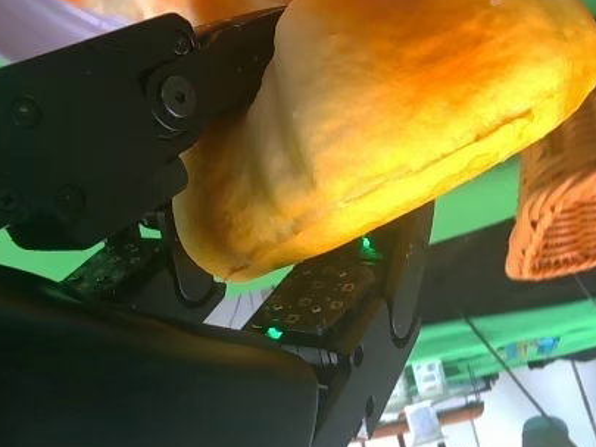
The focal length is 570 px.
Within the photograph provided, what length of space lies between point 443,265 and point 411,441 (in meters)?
0.272

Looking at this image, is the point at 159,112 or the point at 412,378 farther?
the point at 412,378

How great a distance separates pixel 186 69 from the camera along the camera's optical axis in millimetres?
110

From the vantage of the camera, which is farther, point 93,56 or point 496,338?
point 496,338

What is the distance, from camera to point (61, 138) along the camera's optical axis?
97 millimetres

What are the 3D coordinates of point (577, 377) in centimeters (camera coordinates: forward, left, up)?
(164.3, -82.5, -45.5)

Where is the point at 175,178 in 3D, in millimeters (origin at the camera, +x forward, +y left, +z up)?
(113, 24, 9)

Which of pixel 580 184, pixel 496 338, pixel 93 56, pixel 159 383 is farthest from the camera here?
pixel 496 338

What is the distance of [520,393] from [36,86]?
181.6 cm

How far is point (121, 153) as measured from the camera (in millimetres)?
104

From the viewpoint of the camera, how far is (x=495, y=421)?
1.681 meters

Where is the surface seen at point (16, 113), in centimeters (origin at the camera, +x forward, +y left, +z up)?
(9.2, 4.4, 1.7)

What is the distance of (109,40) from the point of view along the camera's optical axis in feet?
0.333

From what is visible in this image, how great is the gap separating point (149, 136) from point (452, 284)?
2.591 feet

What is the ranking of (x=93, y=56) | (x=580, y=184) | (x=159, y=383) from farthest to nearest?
1. (x=580, y=184)
2. (x=93, y=56)
3. (x=159, y=383)

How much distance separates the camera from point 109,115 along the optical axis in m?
0.102

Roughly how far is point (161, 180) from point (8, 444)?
0.056 meters

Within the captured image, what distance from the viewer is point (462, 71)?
104 mm

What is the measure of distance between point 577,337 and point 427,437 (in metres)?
0.291

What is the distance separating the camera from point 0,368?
0.067 meters

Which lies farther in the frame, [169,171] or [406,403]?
[406,403]

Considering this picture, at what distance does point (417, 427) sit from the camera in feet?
2.819

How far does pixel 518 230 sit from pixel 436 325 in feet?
1.949
